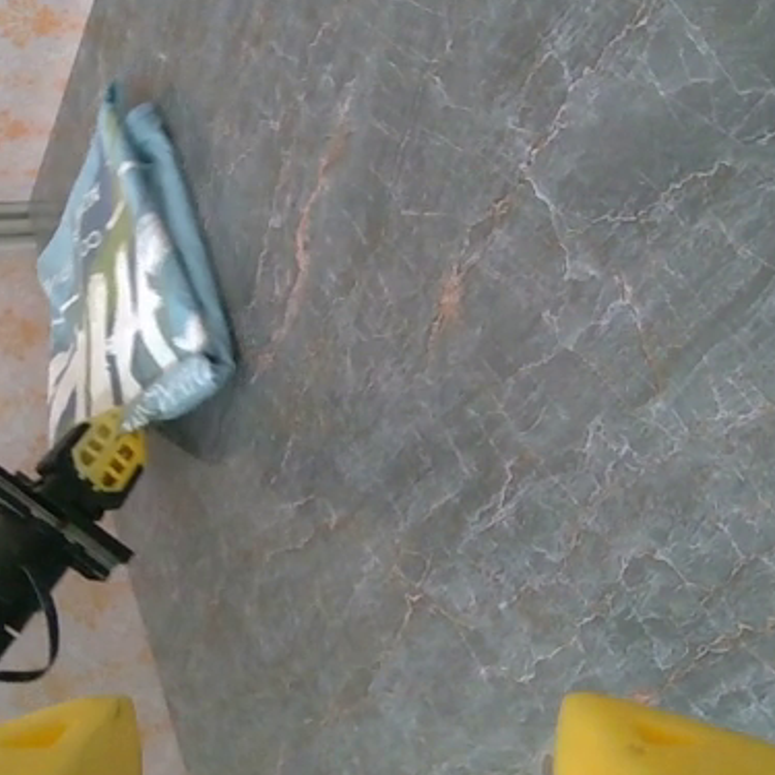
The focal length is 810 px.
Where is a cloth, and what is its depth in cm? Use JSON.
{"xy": [139, 329], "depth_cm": 51.9}
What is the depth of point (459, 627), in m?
0.364
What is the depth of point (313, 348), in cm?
42.1
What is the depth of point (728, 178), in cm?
22.5
